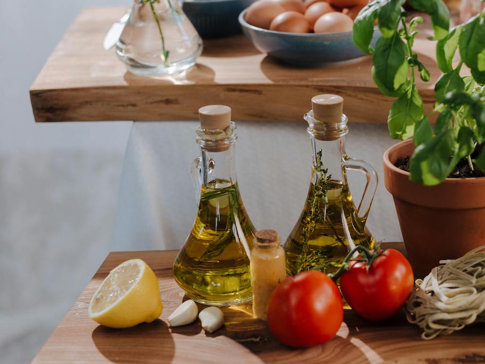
In camera coordinates, the red tomato near (305, 310) has a depth of 34.8 in.
In camera coordinates, the blue ceramic bowl near (304, 45) has a depth of 52.9 in.
In camera coordinates, the terracotta flower pot near (450, 209) has a depth of 37.6 in.
